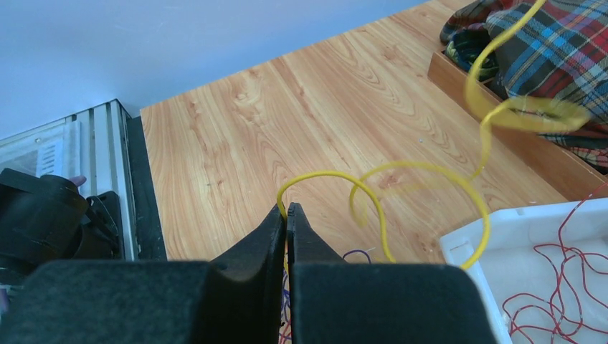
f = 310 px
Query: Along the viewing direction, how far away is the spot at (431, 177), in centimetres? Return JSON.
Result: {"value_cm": 38.4}
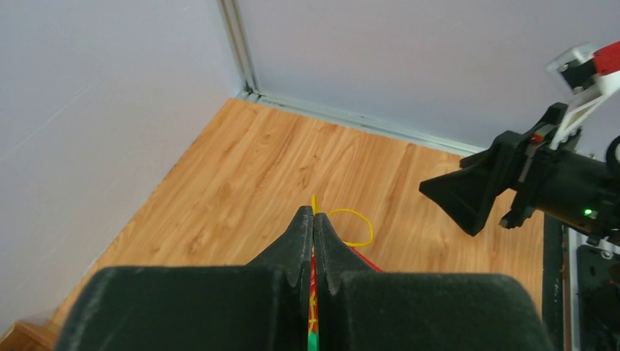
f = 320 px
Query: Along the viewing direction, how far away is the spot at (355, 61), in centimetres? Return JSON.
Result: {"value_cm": 65.9}
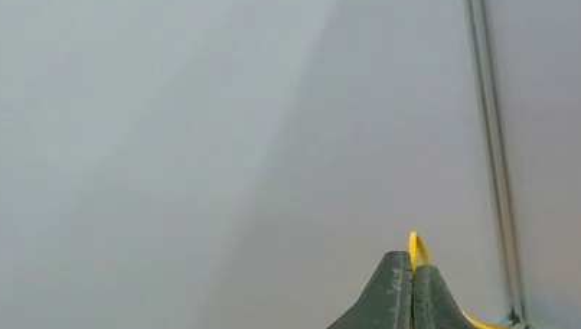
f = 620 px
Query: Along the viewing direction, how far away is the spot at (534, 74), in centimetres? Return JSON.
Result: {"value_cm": 96.1}
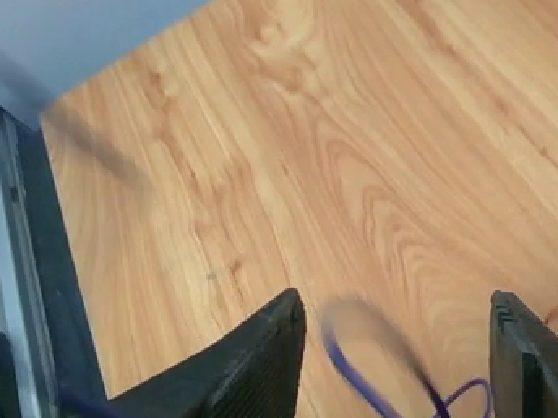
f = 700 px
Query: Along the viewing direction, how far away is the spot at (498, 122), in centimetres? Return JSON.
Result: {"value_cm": 34.7}
